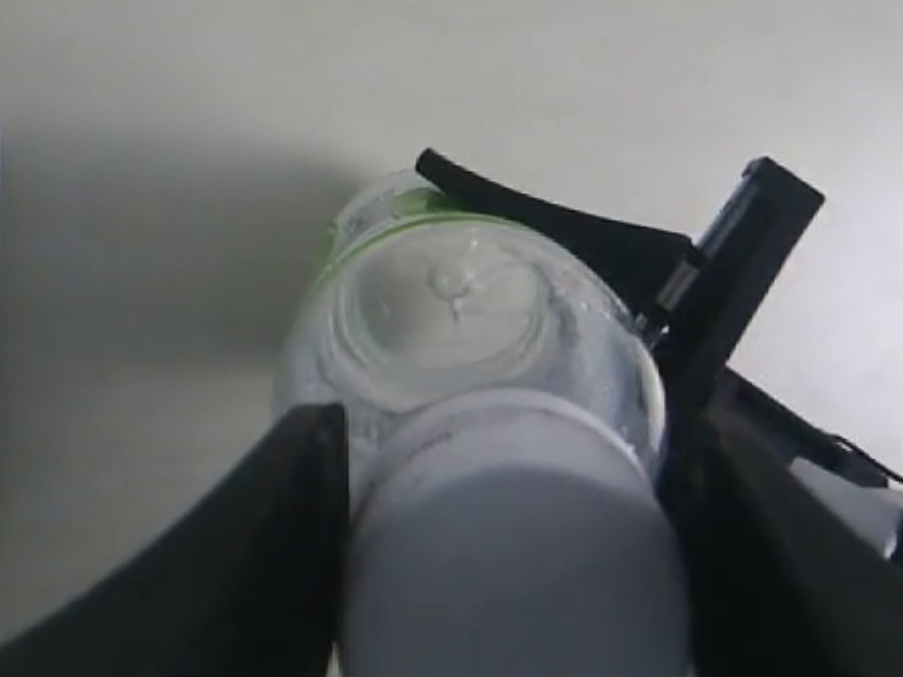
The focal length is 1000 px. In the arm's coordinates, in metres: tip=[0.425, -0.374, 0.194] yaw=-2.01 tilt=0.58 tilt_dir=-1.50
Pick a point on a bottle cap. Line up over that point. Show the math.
Bottle cap: pixel (512, 569)
Going straight down, the gripper lands at: (170, 270)
Error right in the picture ~ -0.015 m (measured parallel to the ground, though from here the point appears right of the landing spot)
Error up in the picture ~ 0.001 m
Picture right, in the arm's axes = (cos(yaw), sin(yaw)) = (cos(-2.01), sin(-2.01)) = (-0.425, -0.905)
Picture up, in the arm's axes = (-sin(yaw), cos(yaw)) = (0.905, -0.425)
Move = error right * picture right + error up * picture up = -0.015 * (-0.425, -0.905) + 0.001 * (0.905, -0.425) = (0.007, 0.013) m
New position = tip + move = (0.425, -0.374) + (0.007, 0.013) = (0.432, -0.361) m
Distance to move = sqrt(0.007**2 + 0.013**2) = 0.015 m
Lined up already (within 0.02 m)? 0.015 < 0.02, so yes
